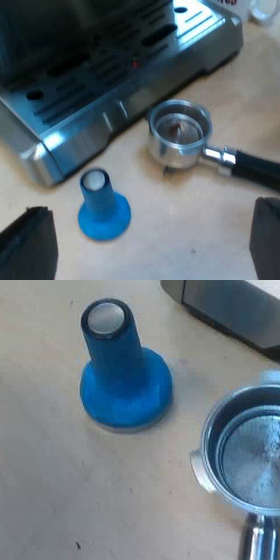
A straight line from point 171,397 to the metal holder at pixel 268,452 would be 8.7 cm long.
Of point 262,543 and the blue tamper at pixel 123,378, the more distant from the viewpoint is the blue tamper at pixel 123,378.
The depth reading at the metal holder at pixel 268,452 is 30.8 cm.
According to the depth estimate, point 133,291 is 41.9 cm from the camera.
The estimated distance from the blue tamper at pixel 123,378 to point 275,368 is 8.9 cm.
